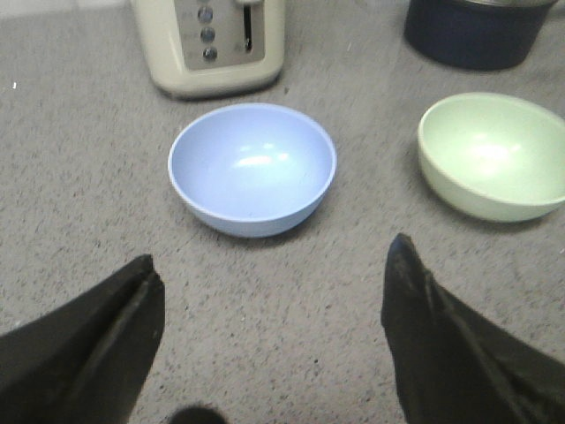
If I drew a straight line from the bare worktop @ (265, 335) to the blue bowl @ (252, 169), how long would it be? 15.1cm.
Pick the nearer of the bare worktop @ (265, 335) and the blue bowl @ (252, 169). The bare worktop.
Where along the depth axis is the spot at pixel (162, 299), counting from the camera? 10.9cm.
